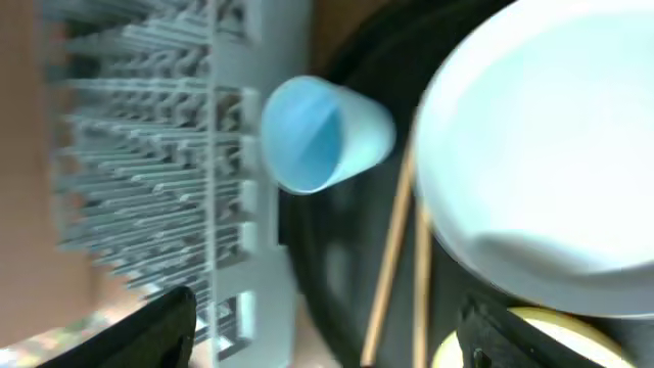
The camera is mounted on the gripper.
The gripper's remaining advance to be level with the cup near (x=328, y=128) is 0.188 m.
